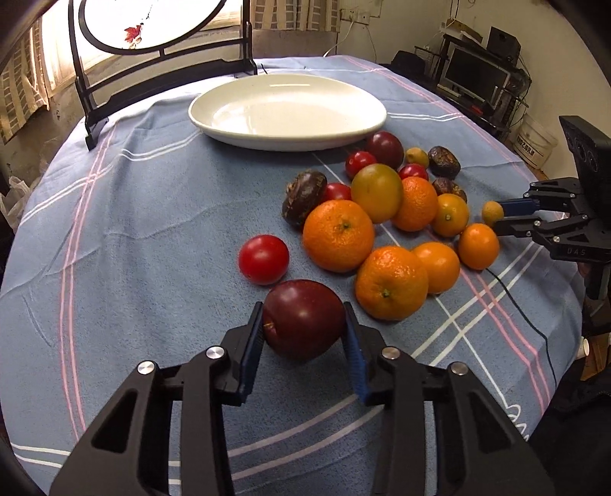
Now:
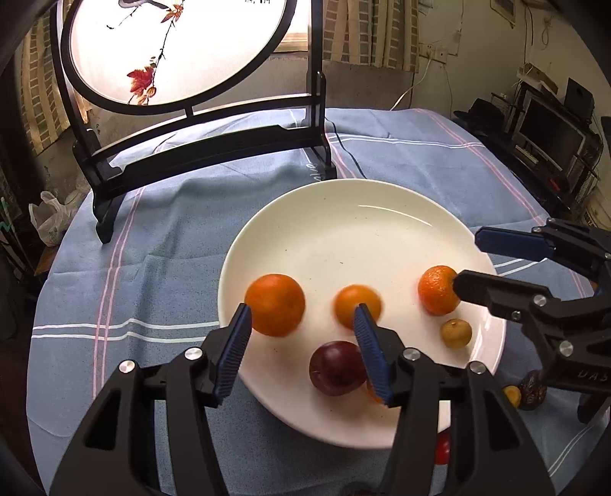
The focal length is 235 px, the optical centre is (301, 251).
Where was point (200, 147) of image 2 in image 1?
[166, 77]
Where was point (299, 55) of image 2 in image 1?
[234, 28]
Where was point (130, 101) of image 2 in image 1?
[123, 47]
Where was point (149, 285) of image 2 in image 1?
[134, 140]
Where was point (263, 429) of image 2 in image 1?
[214, 172]
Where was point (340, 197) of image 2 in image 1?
[262, 83]
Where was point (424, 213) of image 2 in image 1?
[321, 85]
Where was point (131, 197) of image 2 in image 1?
[113, 118]
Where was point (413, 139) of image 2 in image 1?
[325, 68]
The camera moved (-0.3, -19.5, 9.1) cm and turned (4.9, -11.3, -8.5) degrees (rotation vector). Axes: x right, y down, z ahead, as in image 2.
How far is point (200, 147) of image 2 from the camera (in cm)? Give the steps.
Same point in image 1: (166, 77)
Lens distortion: too large to triangulate
Estimated depth ≈ 28.1 cm
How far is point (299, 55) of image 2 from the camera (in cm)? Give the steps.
Same point in image 1: (234, 28)
Lens distortion: too large to triangulate
Estimated depth ≈ 69.3 cm
